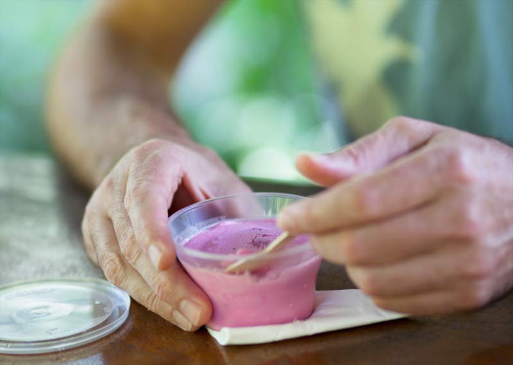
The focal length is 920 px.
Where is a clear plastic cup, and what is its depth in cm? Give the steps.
Location: (247, 288)
Endpoints: (186, 207), (303, 319)
Size in pixels = sqrt((303 - 186)**2 + (319 - 207)**2) = 162 px
Actual size ~ 8.9 cm
Depth = focal length * actual size / size in pixels = 920 * 8.9 / 162 = 50.5 cm
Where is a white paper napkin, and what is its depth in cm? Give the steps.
Location: (319, 322)
Endpoints: (217, 339), (405, 314)
Size in pixels = sqrt((405 - 217)**2 + (339 - 314)**2) = 190 px
Actual size ~ 10.5 cm
Depth = focal length * actual size / size in pixels = 920 * 10.5 / 190 = 50.8 cm
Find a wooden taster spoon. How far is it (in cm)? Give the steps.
Location: (260, 255)
Endpoints: (226, 272), (294, 236)
Size in pixels = sqrt((294 - 226)**2 + (272 - 236)**2) = 77 px
Actual size ~ 4.1 cm
Depth = focal length * actual size / size in pixels = 920 * 4.1 / 77 = 49.0 cm
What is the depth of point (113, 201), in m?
0.586
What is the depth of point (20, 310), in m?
0.549
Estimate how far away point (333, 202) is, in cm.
44.1
